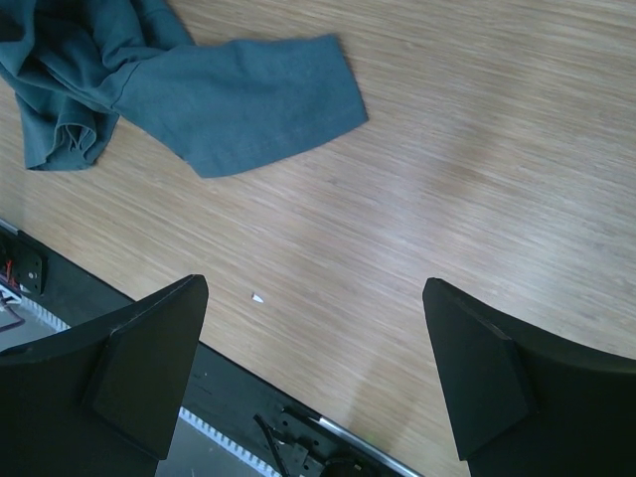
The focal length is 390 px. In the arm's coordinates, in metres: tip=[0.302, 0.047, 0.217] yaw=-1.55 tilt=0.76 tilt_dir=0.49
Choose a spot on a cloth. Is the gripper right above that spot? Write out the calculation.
Cloth: pixel (241, 104)
Going straight down, the gripper lands at: (412, 213)
Offset right in the picture ≈ -0.145 m
Offset up in the picture ≈ 0.091 m
Picture right, in the arm's axes = (cos(yaw), sin(yaw)) = (cos(-1.55), sin(-1.55)) = (0.021, -1.000)
Picture up, in the arm's axes = (-sin(yaw), cos(yaw)) = (1.000, 0.021)
Move = offset right * picture right + offset up * picture up = -0.145 * (0.021, -1.000) + 0.091 * (1.000, 0.021) = (0.088, 0.147) m
Goal = tip + move = (0.302, 0.047) + (0.088, 0.147) = (0.390, 0.194) m
Distance to move = sqrt(0.088^2 + 0.147^2) = 0.171 m
Lined up (within 0.02 m)? 0.171 >= 0.02, so no
